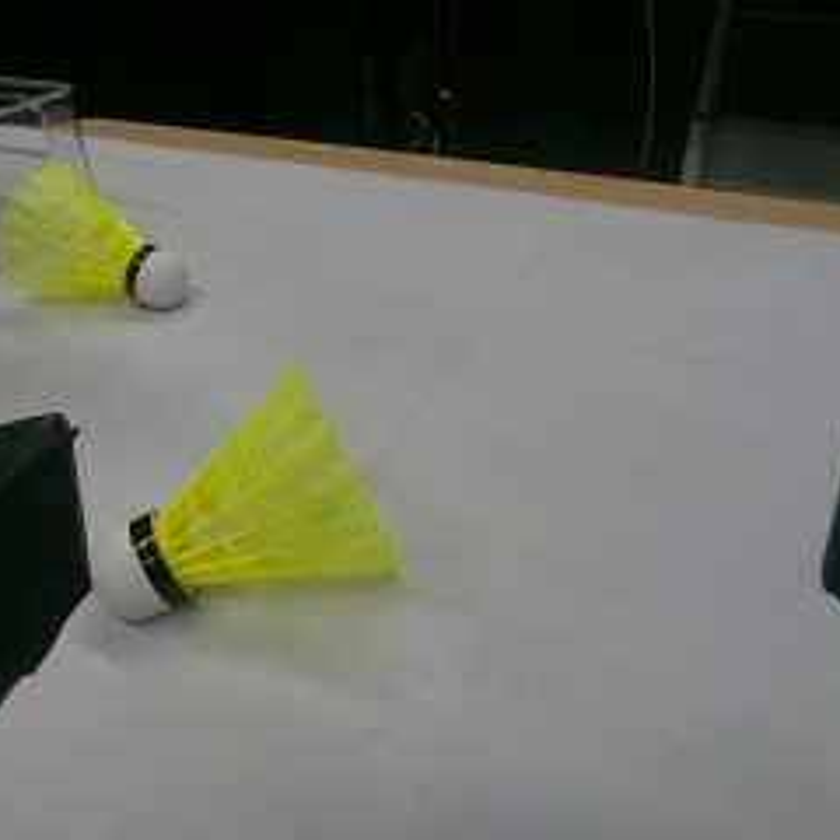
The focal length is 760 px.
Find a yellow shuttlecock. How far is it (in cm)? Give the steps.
Position in the image: (68, 250)
Edge pixels: (53, 296), (120, 220)
Size in the image = √((120 − 53)² + (296 − 220)²) = 101 px
True size ≈ 4.9 cm
Depth = focal length × true size ÷ size in the image = 760 × 4.9 ÷ 101 = 36.9 cm
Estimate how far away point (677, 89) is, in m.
1.468
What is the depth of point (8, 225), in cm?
33.6
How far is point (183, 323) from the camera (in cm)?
34.5
